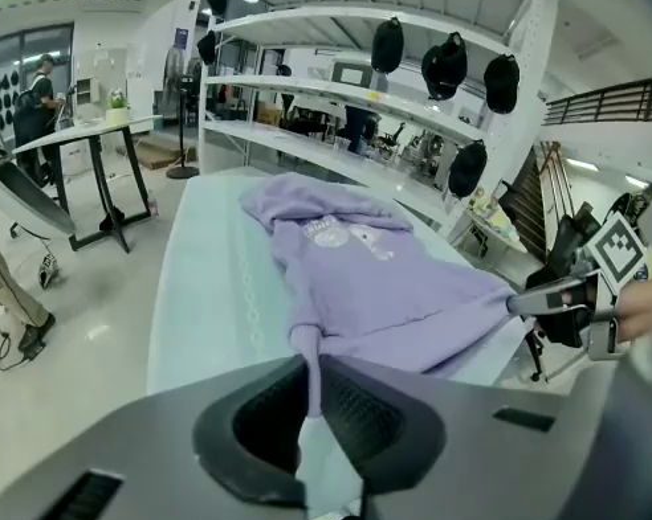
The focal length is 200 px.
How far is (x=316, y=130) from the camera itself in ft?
7.857

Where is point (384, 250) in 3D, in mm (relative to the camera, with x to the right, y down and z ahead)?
(111, -17, 369)

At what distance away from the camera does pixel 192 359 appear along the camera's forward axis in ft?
0.478

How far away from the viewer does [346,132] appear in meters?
2.254

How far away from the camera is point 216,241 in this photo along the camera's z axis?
0.898ft

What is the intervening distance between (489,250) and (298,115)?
8.159 ft

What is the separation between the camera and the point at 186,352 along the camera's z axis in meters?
0.148

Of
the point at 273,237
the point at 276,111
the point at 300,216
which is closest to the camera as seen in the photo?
the point at 273,237

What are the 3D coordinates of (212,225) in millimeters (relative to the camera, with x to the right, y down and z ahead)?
(-188, -58, 299)

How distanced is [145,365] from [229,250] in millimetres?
806

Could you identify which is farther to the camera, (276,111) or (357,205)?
(276,111)

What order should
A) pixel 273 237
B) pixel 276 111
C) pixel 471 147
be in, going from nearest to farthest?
pixel 273 237 < pixel 471 147 < pixel 276 111

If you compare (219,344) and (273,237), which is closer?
(219,344)

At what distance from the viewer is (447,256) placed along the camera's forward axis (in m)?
0.452

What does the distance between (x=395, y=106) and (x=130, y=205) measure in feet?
6.774

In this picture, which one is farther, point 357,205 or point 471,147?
point 471,147

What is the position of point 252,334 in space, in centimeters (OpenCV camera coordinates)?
(-7.3, 7.6, 18.5)

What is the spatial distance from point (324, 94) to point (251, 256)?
1.679 m

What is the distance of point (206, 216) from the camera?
0.314 m

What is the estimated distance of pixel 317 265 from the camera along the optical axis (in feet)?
0.848

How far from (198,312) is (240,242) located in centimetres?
13.4

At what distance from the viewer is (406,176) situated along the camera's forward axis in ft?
4.543

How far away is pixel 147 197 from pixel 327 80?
1447mm
